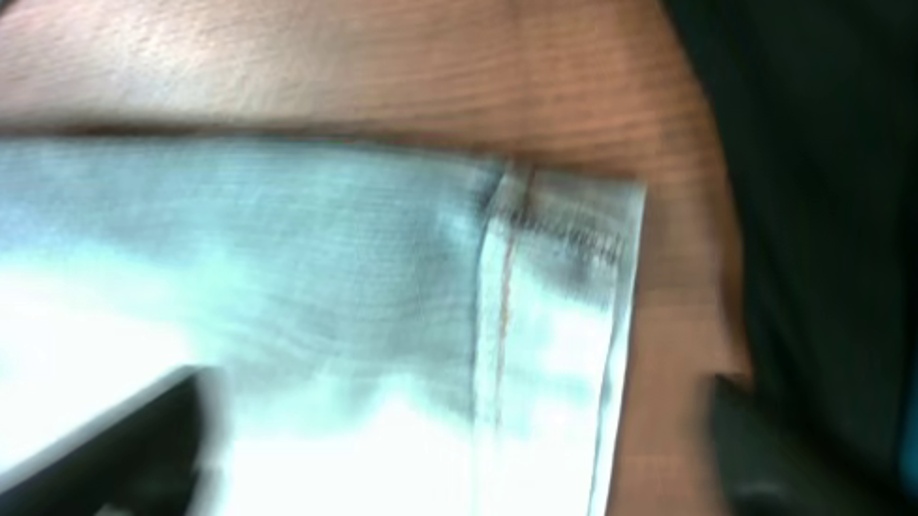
### If you cut the photo in half but wanted to keep the part of the black garment at pixel (826, 17), which half would you keep, left or right?
Options: right | left
right

### If an object at the centre and the black garment at pixel (826, 17) were listed from right to left, would the black garment at pixel (826, 17) be listed after or before the centre object?
Options: after | before
before

